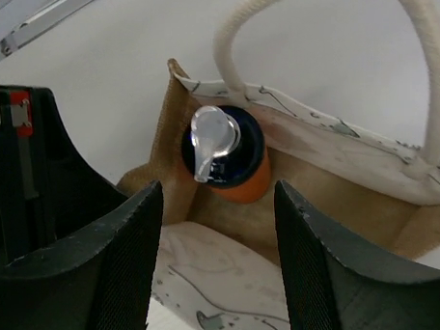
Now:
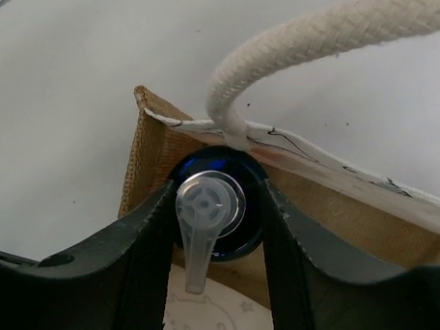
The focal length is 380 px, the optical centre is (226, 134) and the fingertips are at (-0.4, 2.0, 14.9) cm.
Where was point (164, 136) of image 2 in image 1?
[187, 102]
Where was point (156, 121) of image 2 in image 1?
[181, 85]
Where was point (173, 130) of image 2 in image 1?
[193, 97]
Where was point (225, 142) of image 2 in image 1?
[229, 101]
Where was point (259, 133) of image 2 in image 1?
[253, 92]
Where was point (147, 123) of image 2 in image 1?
[175, 85]
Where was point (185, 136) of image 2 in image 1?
[202, 102]
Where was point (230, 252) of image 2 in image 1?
[230, 179]
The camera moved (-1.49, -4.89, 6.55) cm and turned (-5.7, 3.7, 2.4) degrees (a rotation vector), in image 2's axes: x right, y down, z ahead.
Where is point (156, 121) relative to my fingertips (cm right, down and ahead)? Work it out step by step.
Same point in image 1: (181, 85)
Lens distortion: small
Corrected for the turn = (181, 85) rotated by (5.7, -3.7, -2.4) degrees = (152, 48)
Disparity in y = 48 - 121 = -73 px
Pixels from centre = 48 - 134 = -86 px
Depth = (focal length * move down - pixels from centre * move ahead) / disparity = (380 * (-4.89) - (-86) * 6.55) / (-73) = (-1858.2 - (-563.3)) / (-73) = -1294.9 / (-73) = 17.7 cm
Right of the camera = (x - centre x) * depth / focal length = (156 - 226) * 17.7 / 380 = -3.3 cm
Down from the camera = (y - centre y) * depth / focal length = (121 - 134) * 17.7 / 380 = -0.6 cm
From the fingertips = (right, down, depth) - fingertips = (-3.3, -0.6, 17.7) - (-0.4, 2.0, 14.9) = (-2.9, -2.6, 2.8) cm
If I closed now, would that point be between the fingertips? no
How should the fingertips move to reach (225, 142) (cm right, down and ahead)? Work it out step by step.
Same point in image 1: (229, 101)
Lens distortion: small
Corrected for the turn = (229, 101) rotated by (5.7, -3.7, -2.4) degrees = (202, 63)
Disparity in y = 63 - 142 = -79 px
Pixels from centre = 63 - 134 = -71 px
Depth = (focal length * move down - pixels from centre * move ahead) / disparity = (380 * (-4.89) - (-71) * 6.55) / (-79) = (-1858.2 - (-465.05)) / (-79) = -1393.15 / (-79) = 17.6 cm
Right of the camera = (x - centre x) * depth / focal length = (225 - 226) * 17.6 / 380 = 0.0 cm
Down from the camera = (y - centre y) * depth / focal length = (142 - 134) * 17.6 / 380 = 0.4 cm
From the fingertips = (right, down, depth) - fingertips = (0.0, 0.4, 17.6) - (-0.4, 2.0, 14.9) = (0.4, -1.6, 2.7) cm
If I closed now, would that point be between the fingertips? no
